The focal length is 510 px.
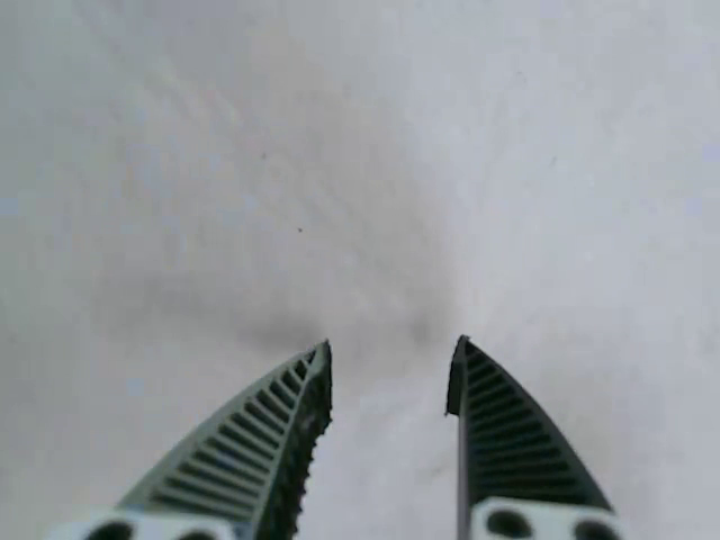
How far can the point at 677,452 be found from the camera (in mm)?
160

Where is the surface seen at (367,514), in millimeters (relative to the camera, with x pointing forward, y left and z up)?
(156, -2, -75)

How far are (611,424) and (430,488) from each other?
59mm

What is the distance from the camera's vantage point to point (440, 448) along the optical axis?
15.5 centimetres

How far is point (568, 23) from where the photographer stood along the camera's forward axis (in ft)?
0.454

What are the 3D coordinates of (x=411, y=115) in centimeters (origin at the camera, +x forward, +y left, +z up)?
(14.1, -1.4, 4.3)

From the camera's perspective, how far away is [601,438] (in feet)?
0.519

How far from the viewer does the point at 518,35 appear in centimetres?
13.8

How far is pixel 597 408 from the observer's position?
15.7cm

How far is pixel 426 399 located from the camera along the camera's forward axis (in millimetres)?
154

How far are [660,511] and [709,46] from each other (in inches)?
5.58

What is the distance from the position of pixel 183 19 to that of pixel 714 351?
0.182 meters

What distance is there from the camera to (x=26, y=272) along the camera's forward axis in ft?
0.466

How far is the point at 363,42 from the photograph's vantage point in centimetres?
13.6

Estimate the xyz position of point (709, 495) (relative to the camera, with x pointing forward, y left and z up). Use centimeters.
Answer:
(16.4, -11.4, -7.3)
